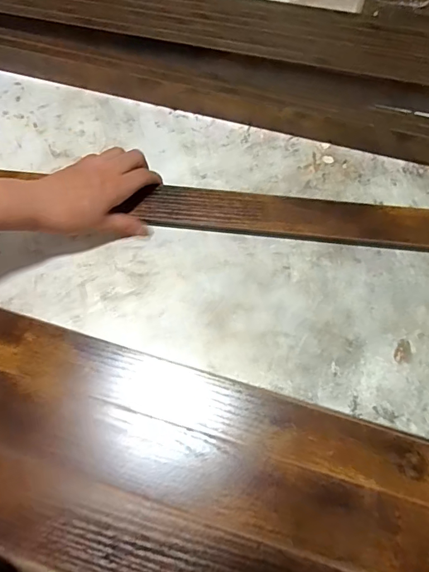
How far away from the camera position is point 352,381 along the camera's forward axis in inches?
16.56

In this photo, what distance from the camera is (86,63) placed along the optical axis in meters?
0.498

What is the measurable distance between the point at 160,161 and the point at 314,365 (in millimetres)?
282

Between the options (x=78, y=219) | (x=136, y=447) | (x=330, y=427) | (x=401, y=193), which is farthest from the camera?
(x=401, y=193)

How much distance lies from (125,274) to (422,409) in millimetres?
304

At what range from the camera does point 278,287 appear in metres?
0.450

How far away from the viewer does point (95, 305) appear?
17.21 inches

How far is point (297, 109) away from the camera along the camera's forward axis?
0.492 metres

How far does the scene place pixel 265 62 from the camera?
1.684 ft

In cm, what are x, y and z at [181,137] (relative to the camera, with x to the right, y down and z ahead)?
(-4.1, -18.4, 51.4)

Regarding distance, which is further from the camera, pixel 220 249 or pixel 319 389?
pixel 220 249

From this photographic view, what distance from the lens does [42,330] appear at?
352mm

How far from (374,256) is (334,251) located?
4.2 centimetres

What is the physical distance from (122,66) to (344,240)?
1.092 feet

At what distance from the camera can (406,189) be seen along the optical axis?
0.497 m

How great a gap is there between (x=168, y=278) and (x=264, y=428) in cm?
18.3

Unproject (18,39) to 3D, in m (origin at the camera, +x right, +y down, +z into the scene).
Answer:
(-0.250, -0.316, 0.511)

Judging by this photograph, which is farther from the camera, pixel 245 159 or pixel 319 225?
pixel 245 159

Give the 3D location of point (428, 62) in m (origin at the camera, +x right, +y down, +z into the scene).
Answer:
(0.257, -0.271, 0.503)

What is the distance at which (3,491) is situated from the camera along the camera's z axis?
0.280 m

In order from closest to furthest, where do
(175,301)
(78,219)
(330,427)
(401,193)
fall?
1. (330,427)
2. (78,219)
3. (175,301)
4. (401,193)

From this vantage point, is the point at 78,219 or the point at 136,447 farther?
the point at 78,219

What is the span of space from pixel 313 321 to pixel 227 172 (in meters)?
0.194
